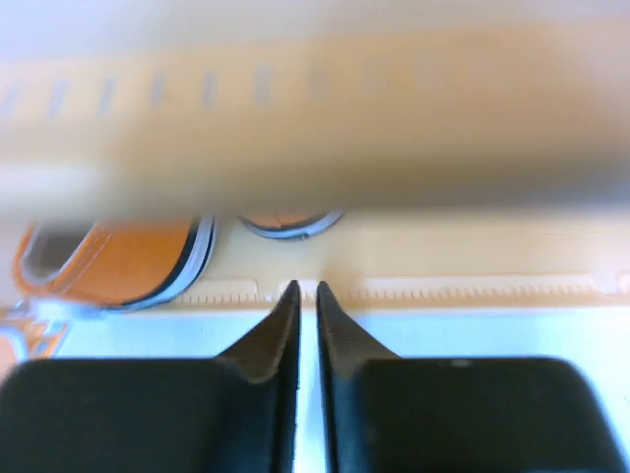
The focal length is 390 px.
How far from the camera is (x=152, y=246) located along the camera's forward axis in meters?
0.15

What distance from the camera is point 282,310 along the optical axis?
13.0 centimetres

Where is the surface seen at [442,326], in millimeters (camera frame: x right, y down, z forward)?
(58, 40, 172)

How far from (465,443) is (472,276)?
15.5cm

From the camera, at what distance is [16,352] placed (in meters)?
0.18

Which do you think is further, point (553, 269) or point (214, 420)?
point (553, 269)

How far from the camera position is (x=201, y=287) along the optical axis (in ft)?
0.61

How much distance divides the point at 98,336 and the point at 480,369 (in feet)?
0.65

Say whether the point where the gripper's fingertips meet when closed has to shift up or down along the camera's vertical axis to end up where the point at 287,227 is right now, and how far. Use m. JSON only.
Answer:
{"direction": "up", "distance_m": 0.025}

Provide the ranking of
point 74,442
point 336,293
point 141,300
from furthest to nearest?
point 336,293 > point 141,300 > point 74,442

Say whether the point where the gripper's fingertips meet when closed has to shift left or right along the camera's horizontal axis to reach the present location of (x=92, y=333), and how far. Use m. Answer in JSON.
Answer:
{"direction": "left", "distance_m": 0.107}

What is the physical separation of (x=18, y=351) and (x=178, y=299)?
7.9 centimetres

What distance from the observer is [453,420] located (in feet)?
0.11

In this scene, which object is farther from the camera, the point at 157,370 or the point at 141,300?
the point at 141,300

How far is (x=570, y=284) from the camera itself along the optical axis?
16.9 centimetres

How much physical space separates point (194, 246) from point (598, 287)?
0.18 meters

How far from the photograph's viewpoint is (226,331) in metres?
0.18

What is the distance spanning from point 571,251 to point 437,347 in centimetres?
7.5

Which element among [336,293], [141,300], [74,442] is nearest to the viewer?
[74,442]

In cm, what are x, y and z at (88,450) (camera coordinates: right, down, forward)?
(-1.8, 1.7, 3.0)

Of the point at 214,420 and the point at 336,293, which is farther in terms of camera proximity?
the point at 336,293

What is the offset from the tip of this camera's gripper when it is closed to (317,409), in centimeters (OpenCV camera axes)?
(0.4, 5.5, 2.0)

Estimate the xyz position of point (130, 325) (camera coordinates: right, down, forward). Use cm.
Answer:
(-8.9, 4.3, 18.6)

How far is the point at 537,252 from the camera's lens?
0.569 ft

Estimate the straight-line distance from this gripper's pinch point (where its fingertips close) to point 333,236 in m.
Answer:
0.04

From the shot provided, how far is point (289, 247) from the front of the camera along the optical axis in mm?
185

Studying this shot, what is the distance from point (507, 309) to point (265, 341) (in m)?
0.12
